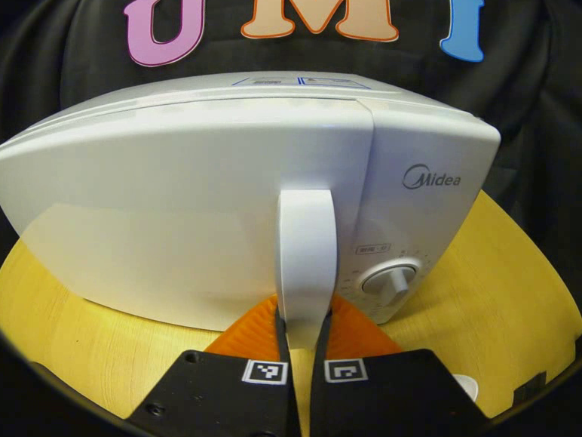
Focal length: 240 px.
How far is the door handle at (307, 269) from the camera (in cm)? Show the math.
Physical size ≈ 2.1 cm
Edges: (276, 269), (337, 269)
Size in pixels = 337 − 276 = 61 px
Distance from the camera = focal length × physical size / size in pixels = 240 × 2.1 / 61 = 8.3 cm
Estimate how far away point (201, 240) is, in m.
0.105
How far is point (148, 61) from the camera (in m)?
0.455
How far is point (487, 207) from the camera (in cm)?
42.2
